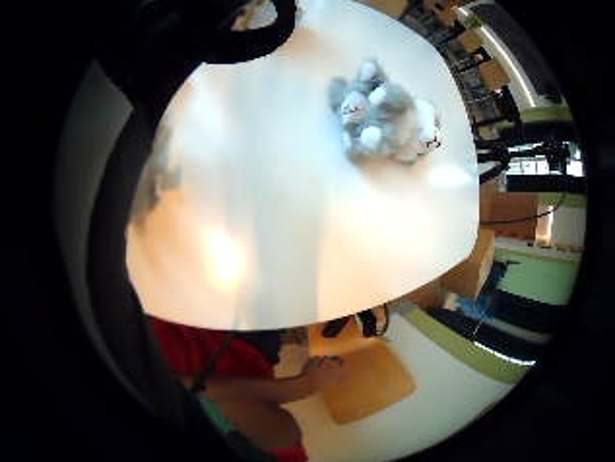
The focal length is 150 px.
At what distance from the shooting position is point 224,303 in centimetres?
15.6

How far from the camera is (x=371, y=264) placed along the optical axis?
179 mm

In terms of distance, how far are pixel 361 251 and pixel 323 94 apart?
20.3 centimetres

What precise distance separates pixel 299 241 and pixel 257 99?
6.67 inches

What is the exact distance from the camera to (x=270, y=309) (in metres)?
0.167

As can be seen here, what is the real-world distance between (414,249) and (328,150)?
0.620 ft

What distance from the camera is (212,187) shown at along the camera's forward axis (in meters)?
0.131

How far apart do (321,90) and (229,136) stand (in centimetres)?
12.4

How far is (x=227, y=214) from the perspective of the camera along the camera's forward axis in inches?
5.50

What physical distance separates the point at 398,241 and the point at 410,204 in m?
0.056

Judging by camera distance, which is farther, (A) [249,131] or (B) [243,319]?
(B) [243,319]

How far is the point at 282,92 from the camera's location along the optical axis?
125 mm

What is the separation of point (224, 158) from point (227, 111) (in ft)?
0.188

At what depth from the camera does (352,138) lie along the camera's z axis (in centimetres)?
12.7

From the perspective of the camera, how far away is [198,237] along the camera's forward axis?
0.451 feet

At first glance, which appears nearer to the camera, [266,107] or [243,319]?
[266,107]

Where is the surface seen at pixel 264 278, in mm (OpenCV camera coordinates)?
(-48, 54, 158)

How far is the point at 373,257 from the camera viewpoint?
0.178 meters

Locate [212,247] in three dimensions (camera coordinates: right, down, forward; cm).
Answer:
(-10.3, 1.9, 14.2)

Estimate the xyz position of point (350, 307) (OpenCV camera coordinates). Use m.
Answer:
(0.058, 0.108, 0.187)
